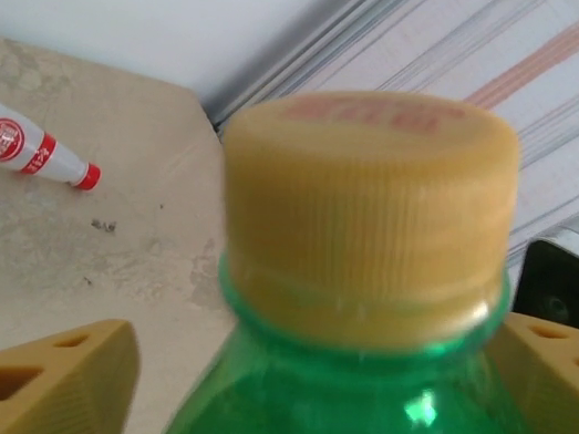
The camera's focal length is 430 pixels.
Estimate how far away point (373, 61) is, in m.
0.75
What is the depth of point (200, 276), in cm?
56.0
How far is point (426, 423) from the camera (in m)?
0.06
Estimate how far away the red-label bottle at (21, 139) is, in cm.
40.5
